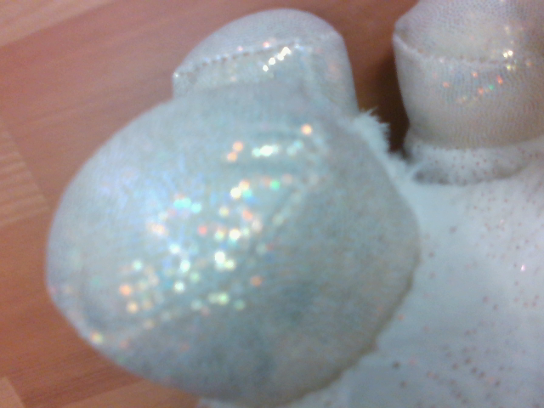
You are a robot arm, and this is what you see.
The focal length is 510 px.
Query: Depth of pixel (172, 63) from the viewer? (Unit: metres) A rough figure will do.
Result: 0.13 metres.
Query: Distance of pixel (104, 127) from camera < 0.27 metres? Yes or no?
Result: Yes.
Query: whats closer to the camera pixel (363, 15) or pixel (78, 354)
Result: Pixel (363, 15).
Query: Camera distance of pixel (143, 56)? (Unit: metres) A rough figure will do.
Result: Approximately 0.13 metres.
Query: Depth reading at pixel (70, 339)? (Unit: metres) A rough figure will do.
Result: Somewhere near 0.15 metres.
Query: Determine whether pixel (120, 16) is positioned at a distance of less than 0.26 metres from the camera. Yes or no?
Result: Yes.
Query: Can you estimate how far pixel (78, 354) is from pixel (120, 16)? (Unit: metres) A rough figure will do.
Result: approx 0.09 metres
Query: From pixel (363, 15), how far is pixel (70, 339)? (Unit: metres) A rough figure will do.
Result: roughly 0.12 metres
